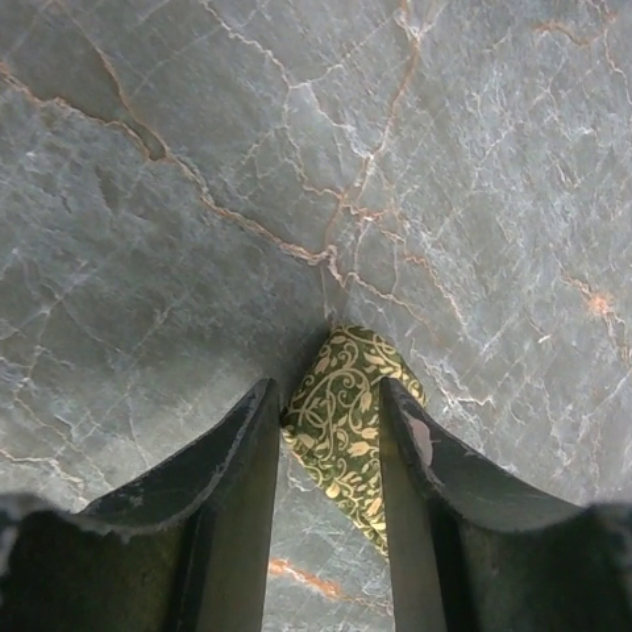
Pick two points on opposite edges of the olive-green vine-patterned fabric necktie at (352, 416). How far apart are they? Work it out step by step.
Actual size ~ 5.0 cm
Endpoints: (331, 498), (374, 333)
Size in pixels = sqrt((374 - 331)**2 + (498 - 333)**2) = 171 px
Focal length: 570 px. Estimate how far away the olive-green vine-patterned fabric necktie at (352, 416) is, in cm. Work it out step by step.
Depth = focal length * actual size / size in pixels = 570 * 5.0 / 171 = 16.7 cm
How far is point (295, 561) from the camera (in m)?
0.199
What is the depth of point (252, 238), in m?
0.150
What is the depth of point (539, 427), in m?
0.260
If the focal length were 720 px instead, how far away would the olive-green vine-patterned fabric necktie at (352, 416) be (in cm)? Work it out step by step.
Depth = focal length * actual size / size in pixels = 720 * 5.0 / 171 = 21.1 cm
